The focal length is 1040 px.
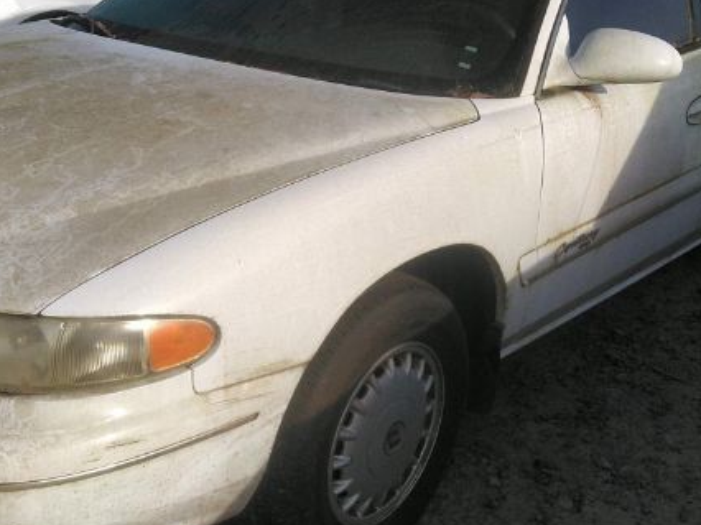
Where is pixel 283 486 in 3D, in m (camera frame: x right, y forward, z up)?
(-0.14, 2.14, -0.46)

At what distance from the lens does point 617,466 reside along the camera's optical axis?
3.02m

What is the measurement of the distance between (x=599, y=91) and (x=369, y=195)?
3.25ft

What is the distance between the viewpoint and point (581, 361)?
3.62 meters

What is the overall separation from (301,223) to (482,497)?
3.78 feet

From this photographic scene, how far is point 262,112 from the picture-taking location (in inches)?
95.1

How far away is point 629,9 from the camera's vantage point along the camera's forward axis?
314cm

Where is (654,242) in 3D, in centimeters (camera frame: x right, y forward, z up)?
(96, 340, 7)

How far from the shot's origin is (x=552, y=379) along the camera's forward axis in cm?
348

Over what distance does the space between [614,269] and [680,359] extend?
0.66 m

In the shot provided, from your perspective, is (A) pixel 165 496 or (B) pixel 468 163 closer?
(A) pixel 165 496

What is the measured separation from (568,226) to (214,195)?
117 centimetres

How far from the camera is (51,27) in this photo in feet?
10.4

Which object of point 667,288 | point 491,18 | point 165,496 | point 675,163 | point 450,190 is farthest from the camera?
point 667,288

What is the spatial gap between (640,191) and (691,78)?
0.43 m

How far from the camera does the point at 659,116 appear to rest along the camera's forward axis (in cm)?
313

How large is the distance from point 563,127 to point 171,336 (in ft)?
4.38

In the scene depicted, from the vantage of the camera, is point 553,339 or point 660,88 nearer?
point 660,88

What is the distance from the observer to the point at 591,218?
295 centimetres

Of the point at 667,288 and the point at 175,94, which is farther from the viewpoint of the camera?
the point at 667,288

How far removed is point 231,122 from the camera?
2354 mm

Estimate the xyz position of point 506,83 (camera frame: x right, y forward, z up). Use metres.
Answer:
(0.39, 2.65, 0.46)

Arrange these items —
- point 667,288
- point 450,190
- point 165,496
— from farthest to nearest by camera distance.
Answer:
point 667,288 → point 450,190 → point 165,496
